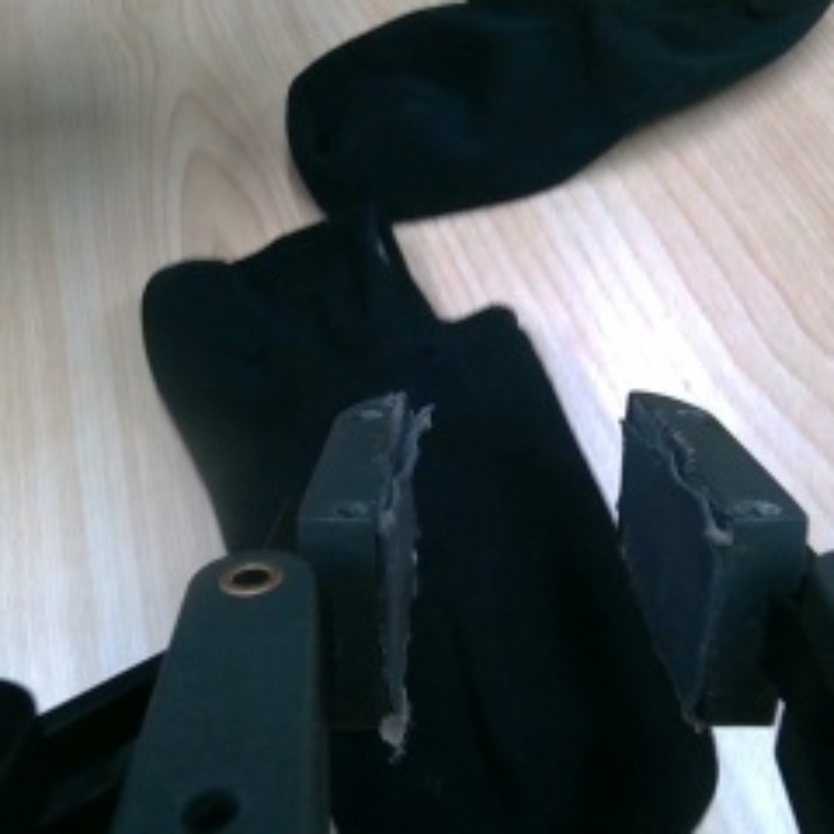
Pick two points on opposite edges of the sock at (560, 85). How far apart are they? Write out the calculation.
Physical span ≈ 14.7 cm
Edges: (289, 140), (797, 38)
Span in the image = √((797 - 289)² + (140 - 38)²) = 518 px
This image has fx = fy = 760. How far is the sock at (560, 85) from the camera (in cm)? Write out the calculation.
Distance = focal length × physical span / span in the image = 760 × 14.7 / 518 = 21.6 cm
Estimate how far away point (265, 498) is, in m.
0.16
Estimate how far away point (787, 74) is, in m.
0.21
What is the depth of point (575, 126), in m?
0.20
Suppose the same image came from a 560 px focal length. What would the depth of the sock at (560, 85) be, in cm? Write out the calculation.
Distance = focal length × physical span / span in the image = 560 × 14.7 / 518 = 15.9 cm
